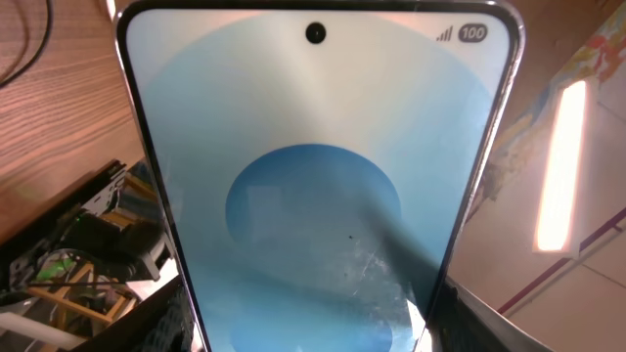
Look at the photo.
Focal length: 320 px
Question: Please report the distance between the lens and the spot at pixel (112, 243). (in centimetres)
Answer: It's 46.3 centimetres away.

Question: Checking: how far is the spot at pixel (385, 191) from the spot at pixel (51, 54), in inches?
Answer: Estimated: 15.3 inches.

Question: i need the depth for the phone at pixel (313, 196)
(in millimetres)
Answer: 72 millimetres, roughly.

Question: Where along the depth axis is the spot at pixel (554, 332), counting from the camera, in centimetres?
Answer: It's roughly 213.5 centimetres from the lens.

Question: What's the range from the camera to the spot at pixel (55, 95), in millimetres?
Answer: About 345 millimetres from the camera.

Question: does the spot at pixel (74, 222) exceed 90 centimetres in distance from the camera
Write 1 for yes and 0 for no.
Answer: 0

